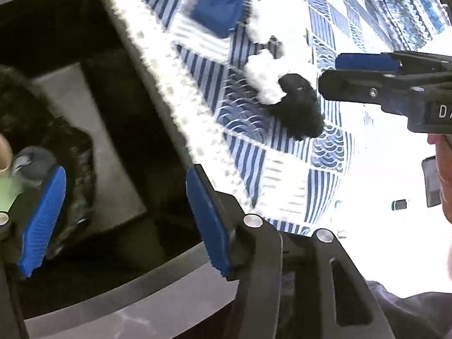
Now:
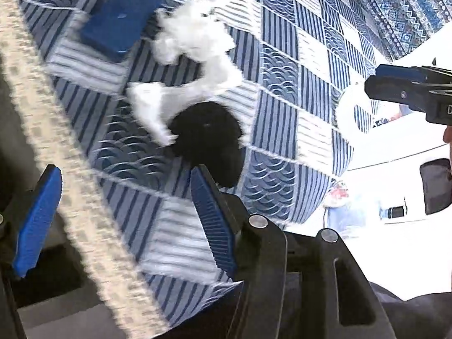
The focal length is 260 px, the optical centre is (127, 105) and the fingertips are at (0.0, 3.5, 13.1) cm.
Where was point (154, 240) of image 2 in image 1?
[263, 185]
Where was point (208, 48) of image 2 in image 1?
[287, 33]
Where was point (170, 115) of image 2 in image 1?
[273, 81]
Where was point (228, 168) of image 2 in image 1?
[313, 126]
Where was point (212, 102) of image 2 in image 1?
[298, 75]
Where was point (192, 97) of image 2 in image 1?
[283, 69]
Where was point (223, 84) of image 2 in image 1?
[302, 60]
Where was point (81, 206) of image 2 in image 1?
[212, 156]
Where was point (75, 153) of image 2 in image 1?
[203, 110]
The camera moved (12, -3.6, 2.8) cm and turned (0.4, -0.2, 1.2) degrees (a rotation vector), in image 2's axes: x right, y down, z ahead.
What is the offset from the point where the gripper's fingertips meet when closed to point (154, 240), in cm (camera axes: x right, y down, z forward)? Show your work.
Match in image 1: (263, 185)
Lens distortion: too large to triangulate
Depth ≈ 20.5 cm
Right of the camera ≈ 2.3 cm
Down from the camera ≈ 11.8 cm
From the fingertips = (right, down, depth) - fingertips = (2.3, 11.8, 20.5) - (0.0, 3.5, 13.1) = (2.3, 8.3, 7.4) cm
Between the fingers? no
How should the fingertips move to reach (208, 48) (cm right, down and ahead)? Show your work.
Match in image 1: (287, 33)
Lens distortion: too large to triangulate
Depth ≈ 22.9 cm
Right of the camera ≈ 7.5 cm
Down from the camera ≈ -5.2 cm
From the fingertips = (right, down, depth) - fingertips = (7.5, -5.2, 22.9) - (0.0, 3.5, 13.1) = (7.5, -8.7, 9.8) cm
Between the fingers? no
